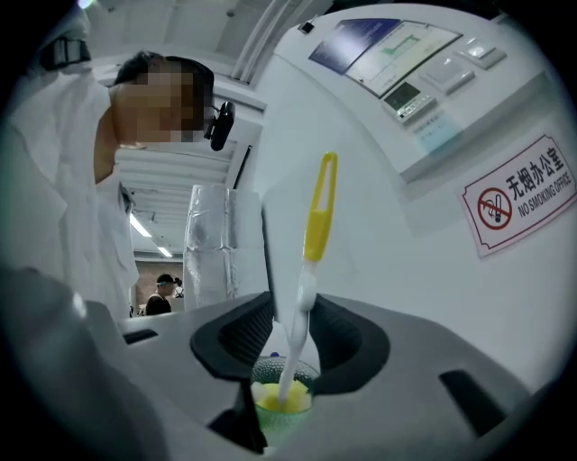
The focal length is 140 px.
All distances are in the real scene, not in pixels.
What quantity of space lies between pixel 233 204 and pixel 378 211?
629 mm

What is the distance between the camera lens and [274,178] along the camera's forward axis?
70.0cm

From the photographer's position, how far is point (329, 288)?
35.5 centimetres

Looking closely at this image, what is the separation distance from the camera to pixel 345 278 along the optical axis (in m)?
0.318

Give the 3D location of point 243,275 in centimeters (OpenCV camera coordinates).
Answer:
(-20.1, 21.5, 55.4)

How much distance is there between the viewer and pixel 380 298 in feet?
0.787

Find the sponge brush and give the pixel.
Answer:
[315, 216]

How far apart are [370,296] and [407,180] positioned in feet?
0.838

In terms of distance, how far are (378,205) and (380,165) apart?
0.314ft

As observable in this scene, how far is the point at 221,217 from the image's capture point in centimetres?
60.2

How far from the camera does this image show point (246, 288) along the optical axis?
53.8cm

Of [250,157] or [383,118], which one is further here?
[250,157]

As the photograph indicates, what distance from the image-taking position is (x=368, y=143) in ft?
0.938

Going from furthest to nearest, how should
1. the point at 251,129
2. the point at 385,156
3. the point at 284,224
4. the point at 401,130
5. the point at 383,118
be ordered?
the point at 251,129 → the point at 284,224 → the point at 385,156 → the point at 383,118 → the point at 401,130

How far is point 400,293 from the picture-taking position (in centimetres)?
20.7

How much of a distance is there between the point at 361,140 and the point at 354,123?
67mm

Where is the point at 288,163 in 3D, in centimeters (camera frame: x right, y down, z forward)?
(-1.0, -29.6, 60.1)

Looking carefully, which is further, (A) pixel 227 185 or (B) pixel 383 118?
(A) pixel 227 185
